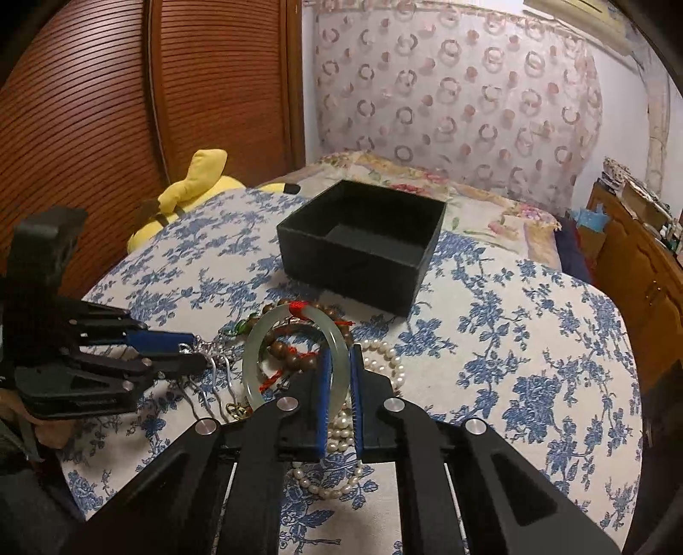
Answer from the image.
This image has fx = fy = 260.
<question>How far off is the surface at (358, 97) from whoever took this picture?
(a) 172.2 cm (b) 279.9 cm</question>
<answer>(a)</answer>
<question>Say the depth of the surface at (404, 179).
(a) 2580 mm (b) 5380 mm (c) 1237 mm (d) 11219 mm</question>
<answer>(c)</answer>
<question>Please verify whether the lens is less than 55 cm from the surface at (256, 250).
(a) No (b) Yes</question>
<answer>(b)</answer>
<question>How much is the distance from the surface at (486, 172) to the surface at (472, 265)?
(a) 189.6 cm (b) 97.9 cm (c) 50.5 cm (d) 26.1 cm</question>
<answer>(a)</answer>
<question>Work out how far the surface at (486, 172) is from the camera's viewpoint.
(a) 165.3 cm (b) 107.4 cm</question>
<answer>(a)</answer>
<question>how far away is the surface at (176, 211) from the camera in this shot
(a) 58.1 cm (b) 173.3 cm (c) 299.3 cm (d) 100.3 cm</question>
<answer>(a)</answer>
